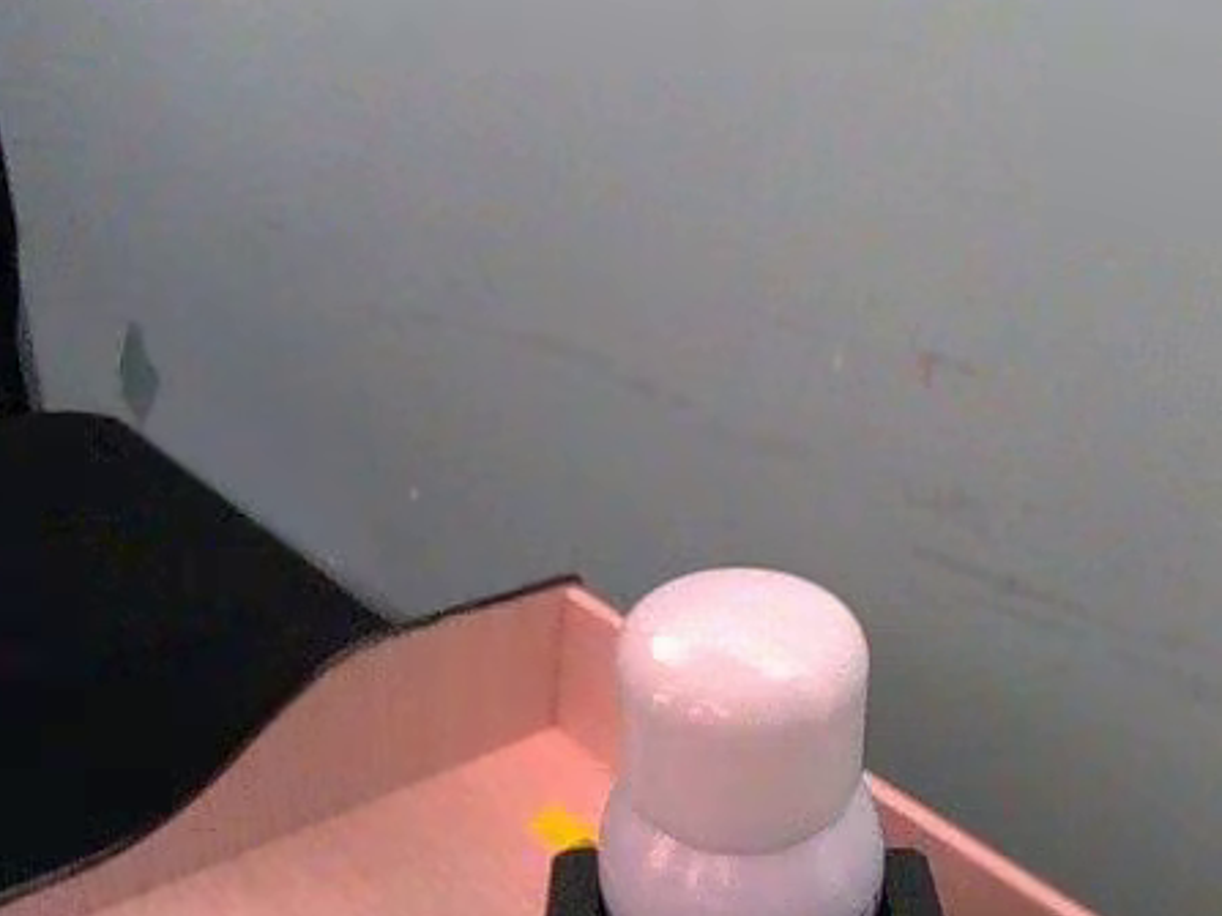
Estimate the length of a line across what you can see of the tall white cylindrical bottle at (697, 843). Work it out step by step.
Real span ≈ 3.7 cm
Edges: (599, 847), (880, 837)
Apparent span = √((880 - 599)² + (847 - 837)²) = 281 px
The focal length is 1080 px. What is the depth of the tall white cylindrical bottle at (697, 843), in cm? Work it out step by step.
Distance = focal length × real span / apparent span = 1080 × 3.7 / 281 = 14.2 cm
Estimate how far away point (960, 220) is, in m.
0.30
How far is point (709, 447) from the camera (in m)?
0.40
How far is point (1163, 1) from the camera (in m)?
0.25
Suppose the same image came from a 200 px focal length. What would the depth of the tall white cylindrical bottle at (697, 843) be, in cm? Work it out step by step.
Distance = focal length × real span / apparent span = 200 × 3.7 / 281 = 2.6 cm
